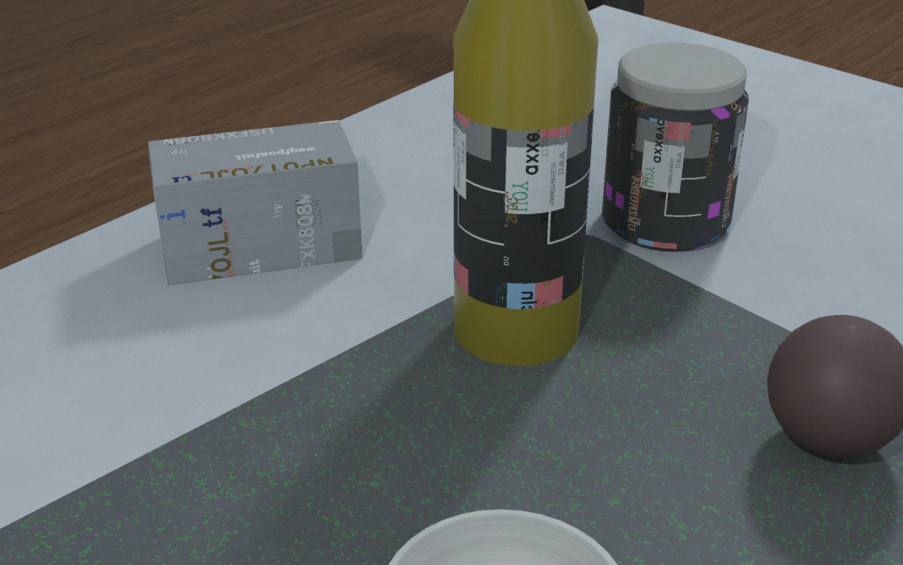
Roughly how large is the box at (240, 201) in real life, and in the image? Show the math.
Actual span ≈ 12.7 cm
Opposite edges: (157, 213), (358, 186)
Apparent span = √((358 - 157)² + (213 - 186)²) = 203 px
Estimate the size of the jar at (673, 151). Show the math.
Actual span ≈ 13.9 cm
Opposite edges: (664, 250), (685, 43)
Apparent span = √((685 - 664)² + (250 - 43)²) = 208 px
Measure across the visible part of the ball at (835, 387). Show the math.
Actual span ≈ 7.1 cm
Opposite edges: (835, 315), (835, 457)
Apparent span = 457 - 315 = 142 px
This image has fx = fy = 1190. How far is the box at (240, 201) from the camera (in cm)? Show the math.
Depth = focal length × actual span / apparent span = 1190 × 12.7 / 203 = 74.4 cm
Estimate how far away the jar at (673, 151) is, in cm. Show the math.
Depth = focal length × actual span / apparent span = 1190 × 13.9 / 208 = 79.5 cm
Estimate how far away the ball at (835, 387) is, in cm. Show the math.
Depth = focal length × actual span / apparent span = 1190 × 7.1 / 142 = 59.5 cm
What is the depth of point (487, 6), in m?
0.598
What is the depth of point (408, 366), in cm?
69.4
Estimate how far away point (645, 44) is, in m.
1.120
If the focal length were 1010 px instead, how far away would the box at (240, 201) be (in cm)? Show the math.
Depth = focal length × actual span / apparent span = 1010 × 12.7 / 203 = 63.2 cm
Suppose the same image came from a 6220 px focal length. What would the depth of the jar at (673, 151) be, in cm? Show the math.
Depth = focal length × actual span / apparent span = 6220 × 13.9 / 208 = 415.7 cm
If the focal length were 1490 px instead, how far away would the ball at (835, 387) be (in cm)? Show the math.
Depth = focal length × actual span / apparent span = 1490 × 7.1 / 142 = 74.5 cm
